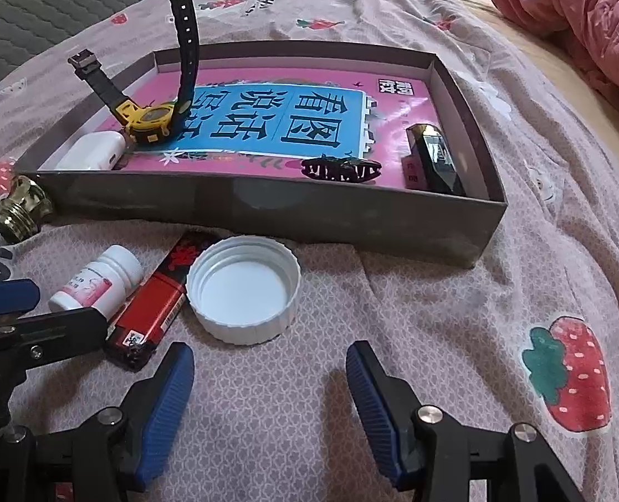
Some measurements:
> What's the depth to the white pill bottle @ column 98, row 283? Use cm.
Along the camera's viewing axis, the white pill bottle @ column 98, row 283 is 12.9 centimetres out.
> Please tell me the depth of the black hair clip @ column 339, row 166 as seen from the camera. Use cm.
The camera sees the black hair clip @ column 339, row 166 at a depth of 17.2 centimetres.
> Let me know the depth of the white earbud case @ column 92, row 153. Use cm.
From where the picture was taken, the white earbud case @ column 92, row 153 is about 18.3 centimetres away.
> In this image, is the dark lipstick @ column 433, row 165 over 31 centimetres away from the camera?
No
> Less than 30 centimetres from the camera: is that where the brass cap @ column 23, row 208 is?
Yes
> What distance is there between the pink strawberry-print sheet @ column 483, row 377 and the spot at column 205, row 332? Use cm.
The direct distance between the pink strawberry-print sheet @ column 483, row 377 and the spot at column 205, row 332 works out to 12.3 centimetres.
> Estimate the distance that separates the white pill bottle @ column 98, row 283 and the spot at column 167, row 120. Use cm.
A string stretched from the white pill bottle @ column 98, row 283 to the spot at column 167, row 120 would measure 13.3 centimetres.
> How far does the yellow watch @ column 147, row 120 lie from the point of view of this shot? Use cm.
Judging by eye, the yellow watch @ column 147, row 120 is 21.2 centimetres from the camera.
